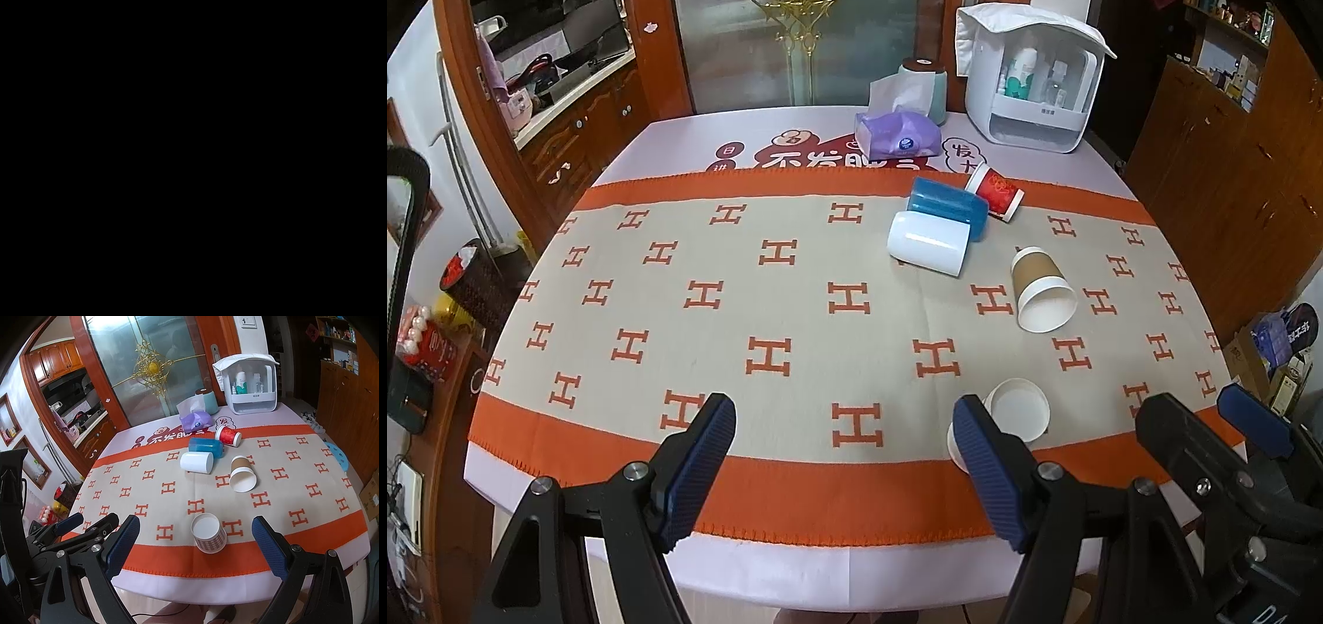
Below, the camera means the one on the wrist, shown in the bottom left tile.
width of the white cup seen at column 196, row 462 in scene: 6.7 cm.
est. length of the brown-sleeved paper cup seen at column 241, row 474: 10.4 cm.
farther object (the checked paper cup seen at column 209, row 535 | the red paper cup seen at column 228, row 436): The red paper cup.
